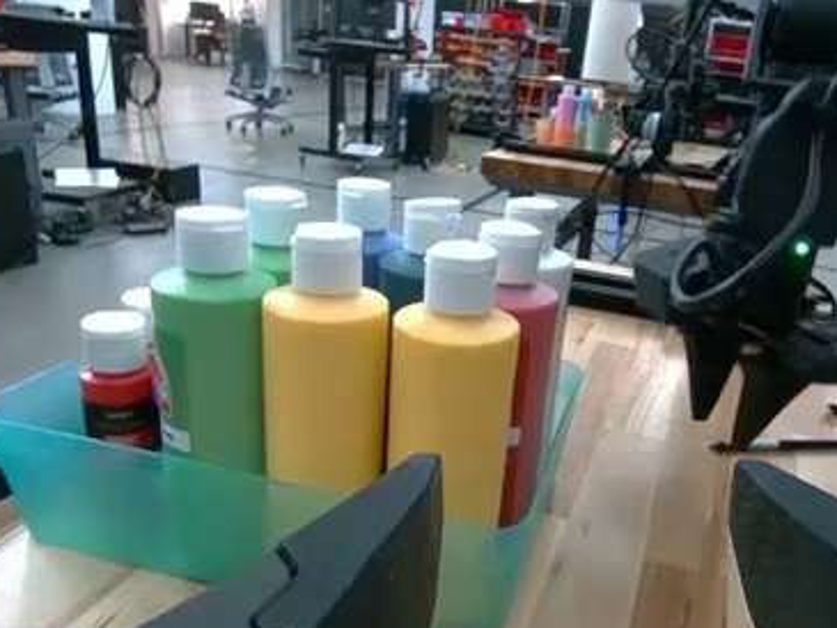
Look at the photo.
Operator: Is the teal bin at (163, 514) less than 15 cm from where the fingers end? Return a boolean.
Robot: False
